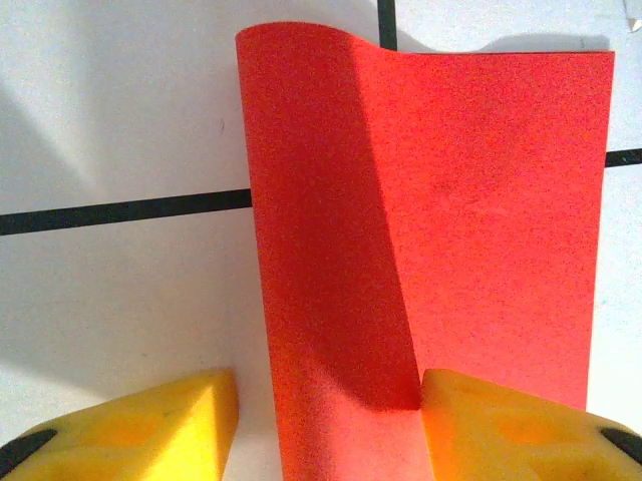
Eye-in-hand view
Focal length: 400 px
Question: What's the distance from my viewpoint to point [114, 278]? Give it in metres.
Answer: About 0.082 meters.

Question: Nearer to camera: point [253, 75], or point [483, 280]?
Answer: Point [253, 75].

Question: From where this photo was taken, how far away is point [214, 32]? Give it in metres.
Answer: About 0.077 meters.

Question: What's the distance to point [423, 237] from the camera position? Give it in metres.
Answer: About 0.090 meters.

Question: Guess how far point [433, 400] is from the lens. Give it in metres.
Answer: About 0.084 meters.

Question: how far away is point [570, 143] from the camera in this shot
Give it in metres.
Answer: About 0.097 meters.

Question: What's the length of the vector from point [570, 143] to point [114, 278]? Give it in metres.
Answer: About 0.110 meters.

